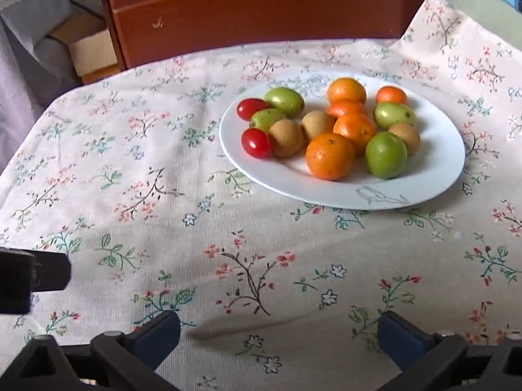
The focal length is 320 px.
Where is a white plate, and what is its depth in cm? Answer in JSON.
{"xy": [435, 167], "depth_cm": 21.8}
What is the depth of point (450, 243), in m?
0.186
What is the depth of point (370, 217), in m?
0.204
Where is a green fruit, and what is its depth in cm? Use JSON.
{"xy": [385, 153], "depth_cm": 20.1}
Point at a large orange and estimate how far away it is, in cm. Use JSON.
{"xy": [329, 153], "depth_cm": 20.2}
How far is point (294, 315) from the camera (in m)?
0.164
